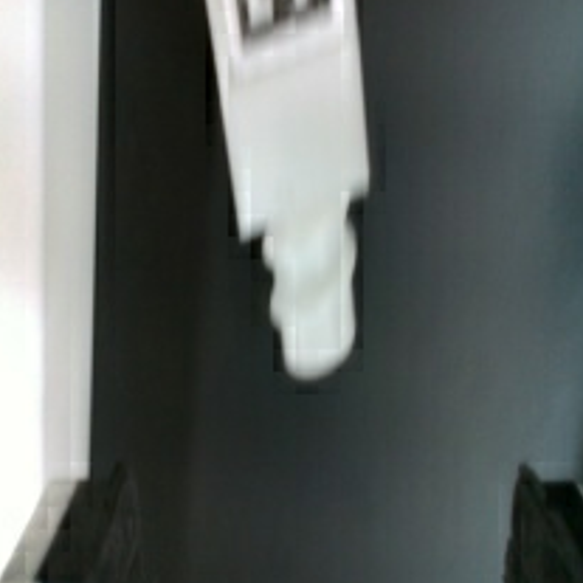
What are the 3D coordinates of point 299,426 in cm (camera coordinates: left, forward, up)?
(-0.3, 14.7, -2.5)

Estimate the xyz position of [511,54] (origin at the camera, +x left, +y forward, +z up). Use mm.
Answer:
(-62, 123, 37)

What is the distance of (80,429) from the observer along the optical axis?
5.74 inches

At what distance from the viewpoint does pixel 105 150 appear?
0.128m

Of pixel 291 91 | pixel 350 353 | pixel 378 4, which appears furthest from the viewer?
pixel 350 353

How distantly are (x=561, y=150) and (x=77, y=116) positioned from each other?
139mm

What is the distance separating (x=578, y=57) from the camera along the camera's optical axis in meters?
0.123

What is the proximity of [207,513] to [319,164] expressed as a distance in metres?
0.087

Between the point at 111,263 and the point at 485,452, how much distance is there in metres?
0.125

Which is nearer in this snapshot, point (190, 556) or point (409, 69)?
point (409, 69)

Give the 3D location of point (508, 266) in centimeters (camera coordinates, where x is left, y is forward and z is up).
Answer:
(-6.7, 13.6, 0.4)

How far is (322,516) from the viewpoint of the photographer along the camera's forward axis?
15.4 centimetres

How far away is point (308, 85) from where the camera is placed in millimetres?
95

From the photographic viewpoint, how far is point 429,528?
15.6 centimetres

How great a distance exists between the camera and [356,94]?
0.097 m

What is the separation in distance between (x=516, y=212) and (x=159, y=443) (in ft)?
0.392

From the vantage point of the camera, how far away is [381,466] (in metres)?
0.150

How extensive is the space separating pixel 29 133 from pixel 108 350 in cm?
4.1

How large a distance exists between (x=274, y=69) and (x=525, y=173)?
0.266 feet

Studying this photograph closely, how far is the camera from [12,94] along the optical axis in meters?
0.125

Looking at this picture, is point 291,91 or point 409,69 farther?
point 409,69

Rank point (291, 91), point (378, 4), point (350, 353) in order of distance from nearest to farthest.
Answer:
point (291, 91), point (378, 4), point (350, 353)
